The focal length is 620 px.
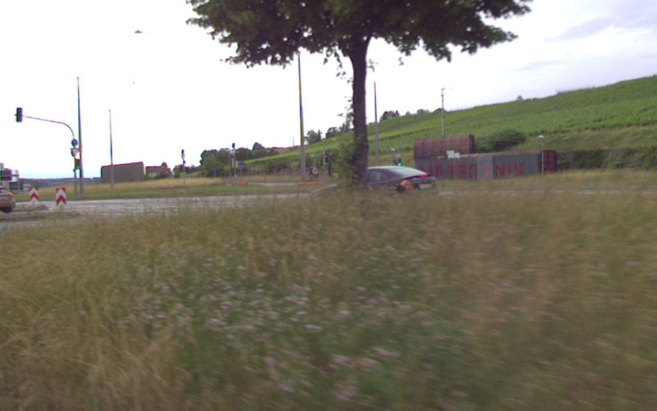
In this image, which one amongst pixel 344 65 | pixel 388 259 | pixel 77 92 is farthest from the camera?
pixel 77 92

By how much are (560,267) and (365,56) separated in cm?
618

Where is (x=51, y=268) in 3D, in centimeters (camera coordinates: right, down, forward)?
(-347, 76, 795)

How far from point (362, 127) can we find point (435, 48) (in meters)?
2.13

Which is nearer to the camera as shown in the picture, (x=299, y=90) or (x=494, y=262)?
(x=494, y=262)

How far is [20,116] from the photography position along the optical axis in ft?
148

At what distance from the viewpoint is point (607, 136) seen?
6284 cm

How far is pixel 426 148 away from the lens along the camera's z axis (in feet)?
242

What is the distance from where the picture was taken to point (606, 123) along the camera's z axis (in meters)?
74.4

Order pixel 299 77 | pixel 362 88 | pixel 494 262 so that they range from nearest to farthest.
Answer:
pixel 494 262, pixel 362 88, pixel 299 77

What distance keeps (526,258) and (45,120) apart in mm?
48746

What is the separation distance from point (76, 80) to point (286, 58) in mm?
58333

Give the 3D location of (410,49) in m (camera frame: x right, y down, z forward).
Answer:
(1.50, -2.74, 11.02)

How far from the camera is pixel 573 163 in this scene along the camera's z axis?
62.2m

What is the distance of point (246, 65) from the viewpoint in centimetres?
1006

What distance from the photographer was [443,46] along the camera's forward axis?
9.65 meters

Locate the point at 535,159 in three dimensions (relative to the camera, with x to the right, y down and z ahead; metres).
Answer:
(20.96, -4.45, 61.19)

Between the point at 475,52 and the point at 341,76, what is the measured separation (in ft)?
7.26

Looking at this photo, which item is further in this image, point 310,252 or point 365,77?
point 365,77

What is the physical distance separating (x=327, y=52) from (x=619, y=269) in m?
6.74

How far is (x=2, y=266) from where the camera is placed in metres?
7.36

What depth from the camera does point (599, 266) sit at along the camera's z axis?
4697mm

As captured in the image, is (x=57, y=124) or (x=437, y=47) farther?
(x=57, y=124)
